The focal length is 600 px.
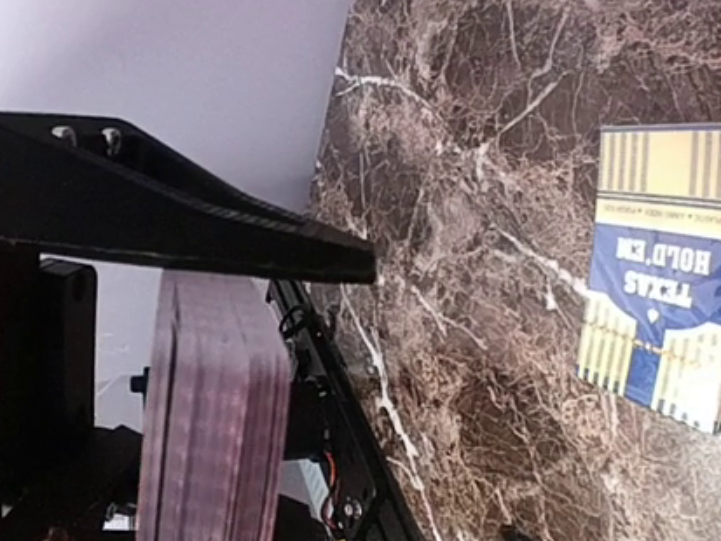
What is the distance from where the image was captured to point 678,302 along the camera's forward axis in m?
0.169

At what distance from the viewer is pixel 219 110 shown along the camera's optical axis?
1.662 ft

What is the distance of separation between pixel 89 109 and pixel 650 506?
1.603 feet

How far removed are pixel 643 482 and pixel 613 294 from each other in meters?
0.072

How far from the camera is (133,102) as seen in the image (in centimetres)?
47.5

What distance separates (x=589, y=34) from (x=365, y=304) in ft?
0.820

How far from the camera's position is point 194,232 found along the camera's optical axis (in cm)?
9.7

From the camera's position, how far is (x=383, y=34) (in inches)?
15.81

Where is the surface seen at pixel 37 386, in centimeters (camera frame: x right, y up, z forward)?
(-7.9, -2.9, 13.1)

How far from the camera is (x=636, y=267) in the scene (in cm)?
18.5

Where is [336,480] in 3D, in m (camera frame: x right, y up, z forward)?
(-0.016, -0.157, 0.428)

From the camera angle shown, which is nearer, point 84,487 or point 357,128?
point 84,487

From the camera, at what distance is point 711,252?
0.517 feet

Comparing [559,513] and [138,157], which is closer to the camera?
[138,157]

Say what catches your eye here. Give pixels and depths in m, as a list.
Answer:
- striped cardboard box (681, 276): 0.168 m

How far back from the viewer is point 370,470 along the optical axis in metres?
0.385

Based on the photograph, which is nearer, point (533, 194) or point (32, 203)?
point (32, 203)

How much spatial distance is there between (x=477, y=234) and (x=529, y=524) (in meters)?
0.144
